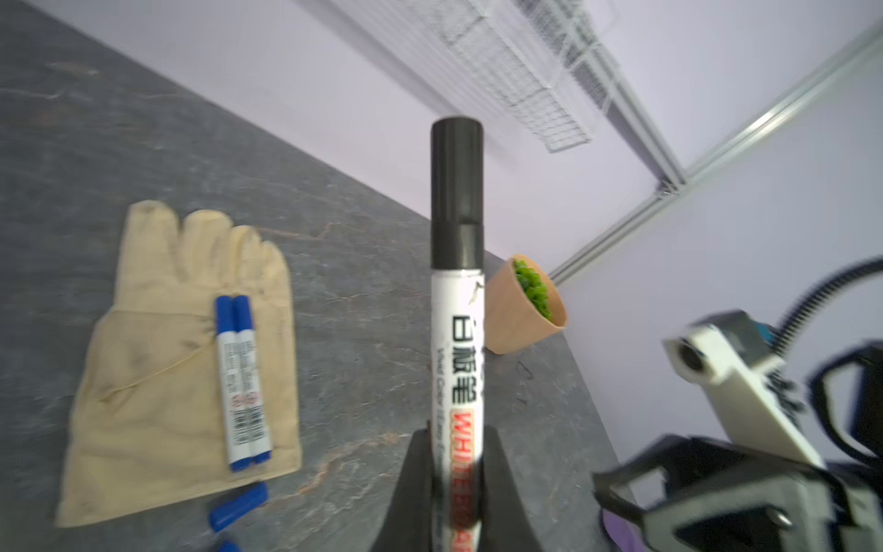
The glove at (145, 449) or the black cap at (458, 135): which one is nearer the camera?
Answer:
black cap
